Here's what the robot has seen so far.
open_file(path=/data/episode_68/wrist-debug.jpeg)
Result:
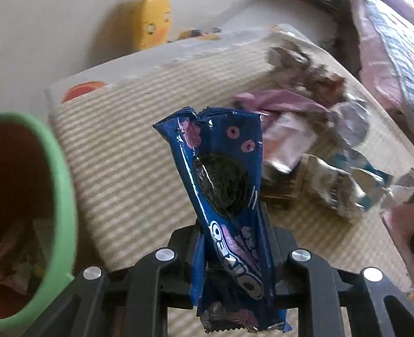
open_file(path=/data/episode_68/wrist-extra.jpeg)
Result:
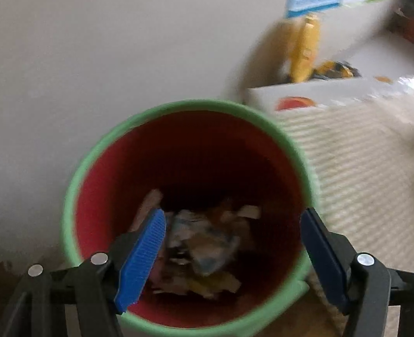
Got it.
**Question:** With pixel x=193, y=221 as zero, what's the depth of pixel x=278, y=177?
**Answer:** -5.0 cm

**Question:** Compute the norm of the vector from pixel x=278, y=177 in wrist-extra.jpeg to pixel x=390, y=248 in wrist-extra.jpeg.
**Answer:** 15.6 cm

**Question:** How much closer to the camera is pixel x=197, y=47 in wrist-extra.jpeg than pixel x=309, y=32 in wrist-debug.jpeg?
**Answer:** 95.6 cm

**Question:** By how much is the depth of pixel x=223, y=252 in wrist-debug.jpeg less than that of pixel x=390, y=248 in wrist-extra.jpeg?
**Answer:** 9.9 cm

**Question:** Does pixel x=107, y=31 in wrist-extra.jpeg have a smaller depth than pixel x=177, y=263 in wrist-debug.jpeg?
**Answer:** No

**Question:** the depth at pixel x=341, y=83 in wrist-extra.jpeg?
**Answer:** 32.8 cm

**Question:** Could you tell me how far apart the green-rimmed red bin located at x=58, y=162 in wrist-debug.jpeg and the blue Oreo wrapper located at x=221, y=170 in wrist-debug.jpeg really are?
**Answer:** 16.9 cm

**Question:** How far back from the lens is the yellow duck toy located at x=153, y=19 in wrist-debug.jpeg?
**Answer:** 57.0 cm

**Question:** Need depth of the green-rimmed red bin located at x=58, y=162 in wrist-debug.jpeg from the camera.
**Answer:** 19.6 cm

